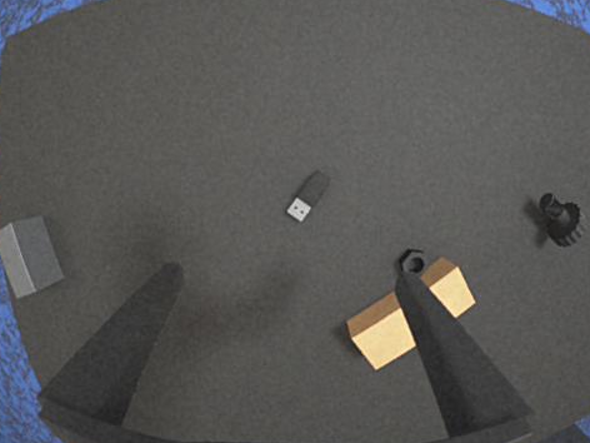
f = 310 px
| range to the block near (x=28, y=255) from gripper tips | 24.0 centimetres |
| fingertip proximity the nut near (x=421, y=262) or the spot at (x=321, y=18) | The nut near (x=421, y=262) |
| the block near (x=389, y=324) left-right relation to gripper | Right |
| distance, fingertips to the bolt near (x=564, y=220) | 23.5 centimetres |
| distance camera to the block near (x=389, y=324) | 19.3 centimetres |
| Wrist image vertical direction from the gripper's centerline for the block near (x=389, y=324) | Down |
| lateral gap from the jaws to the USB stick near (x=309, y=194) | Right: 1.1 centimetres |
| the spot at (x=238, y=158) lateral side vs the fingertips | Left |
